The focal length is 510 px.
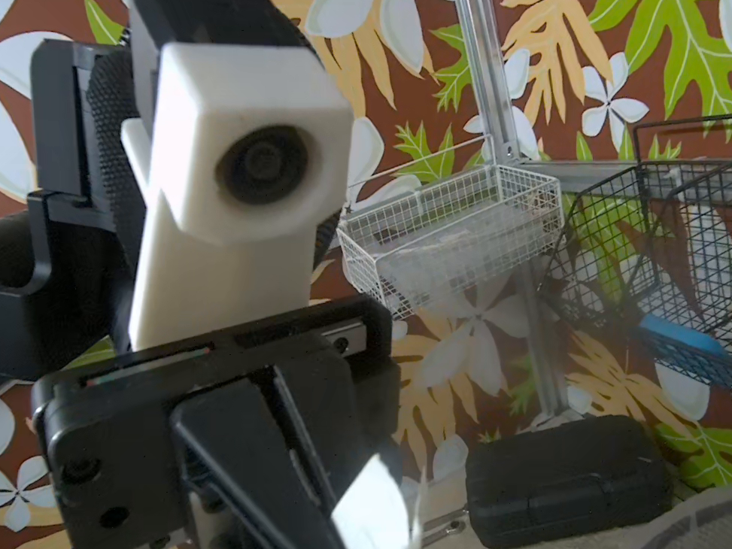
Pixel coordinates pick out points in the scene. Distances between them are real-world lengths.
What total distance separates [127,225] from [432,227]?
0.570m

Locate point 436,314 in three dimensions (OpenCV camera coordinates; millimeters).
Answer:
(116, 61, 800)

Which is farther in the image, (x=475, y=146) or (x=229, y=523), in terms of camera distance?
(x=475, y=146)

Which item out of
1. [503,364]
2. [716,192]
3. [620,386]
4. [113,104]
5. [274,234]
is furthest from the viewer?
[503,364]

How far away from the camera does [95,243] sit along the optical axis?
22.3 cm

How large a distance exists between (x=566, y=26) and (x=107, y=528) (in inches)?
24.57

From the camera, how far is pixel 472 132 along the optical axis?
76.3 cm

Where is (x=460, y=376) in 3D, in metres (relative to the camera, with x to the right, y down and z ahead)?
(0.161, 0.161, 0.834)

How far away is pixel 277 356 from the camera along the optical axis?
140 mm

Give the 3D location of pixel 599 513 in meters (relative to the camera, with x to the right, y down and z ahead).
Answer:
(0.285, 0.270, 0.578)

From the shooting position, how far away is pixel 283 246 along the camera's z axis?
14.3 centimetres

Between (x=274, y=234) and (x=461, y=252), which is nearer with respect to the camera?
(x=274, y=234)

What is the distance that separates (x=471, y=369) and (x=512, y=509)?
0.885 feet

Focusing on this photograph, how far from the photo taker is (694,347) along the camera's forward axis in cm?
32.9

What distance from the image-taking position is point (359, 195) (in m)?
0.728

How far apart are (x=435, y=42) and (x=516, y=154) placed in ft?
0.617

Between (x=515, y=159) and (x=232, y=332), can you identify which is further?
(x=515, y=159)

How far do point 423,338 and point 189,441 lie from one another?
69.7 centimetres

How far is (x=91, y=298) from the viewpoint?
8.86 inches

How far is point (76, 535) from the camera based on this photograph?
13.3 cm

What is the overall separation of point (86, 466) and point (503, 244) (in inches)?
22.11

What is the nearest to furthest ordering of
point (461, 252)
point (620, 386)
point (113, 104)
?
point (113, 104) → point (461, 252) → point (620, 386)

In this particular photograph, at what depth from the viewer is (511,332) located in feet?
2.789
